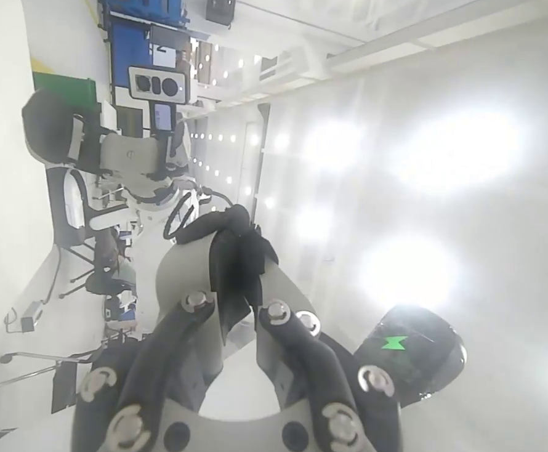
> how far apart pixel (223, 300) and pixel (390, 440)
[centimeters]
Around 7.0 cm
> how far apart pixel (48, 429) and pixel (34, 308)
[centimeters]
Around 246.9 cm
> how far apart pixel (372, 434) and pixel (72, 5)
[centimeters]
Around 483.3 cm
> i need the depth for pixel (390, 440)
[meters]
Around 0.063 m
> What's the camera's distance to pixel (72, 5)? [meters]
Around 3.216 m
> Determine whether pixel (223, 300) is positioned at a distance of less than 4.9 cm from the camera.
No
